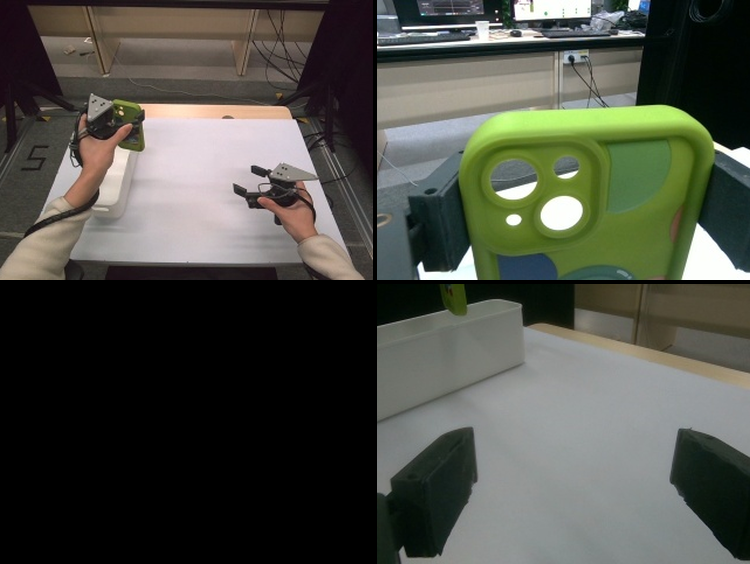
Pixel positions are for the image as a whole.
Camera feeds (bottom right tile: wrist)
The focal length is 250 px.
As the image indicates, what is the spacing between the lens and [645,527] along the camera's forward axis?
0.657 feet

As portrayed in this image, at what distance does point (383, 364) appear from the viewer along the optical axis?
11.58 inches

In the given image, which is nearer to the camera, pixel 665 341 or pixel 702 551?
pixel 702 551

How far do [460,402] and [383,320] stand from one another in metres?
0.501

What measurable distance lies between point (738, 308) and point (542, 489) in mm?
1605

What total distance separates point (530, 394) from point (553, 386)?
39mm

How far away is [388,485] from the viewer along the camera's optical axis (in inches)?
9.40

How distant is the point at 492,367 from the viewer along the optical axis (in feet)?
1.309

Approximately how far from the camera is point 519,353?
0.422 metres

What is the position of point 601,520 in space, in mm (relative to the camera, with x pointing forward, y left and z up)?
(206, -30, -78)

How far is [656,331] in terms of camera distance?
197.8cm

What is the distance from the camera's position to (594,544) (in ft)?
0.626

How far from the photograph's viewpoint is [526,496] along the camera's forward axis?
0.226 meters

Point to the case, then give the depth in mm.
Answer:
(454, 298), 287 mm

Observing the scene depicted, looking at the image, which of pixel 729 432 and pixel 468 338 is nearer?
pixel 729 432

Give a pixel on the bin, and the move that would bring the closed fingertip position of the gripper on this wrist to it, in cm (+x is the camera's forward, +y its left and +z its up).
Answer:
(420, 354), offset (20.5, 18.8, 9.7)

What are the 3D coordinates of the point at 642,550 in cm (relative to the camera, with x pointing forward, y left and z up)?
(18.6, -5.7, -9.2)

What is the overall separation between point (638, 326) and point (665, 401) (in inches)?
64.77

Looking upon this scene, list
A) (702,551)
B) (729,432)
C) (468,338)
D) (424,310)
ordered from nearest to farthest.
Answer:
(702,551) → (729,432) → (468,338) → (424,310)
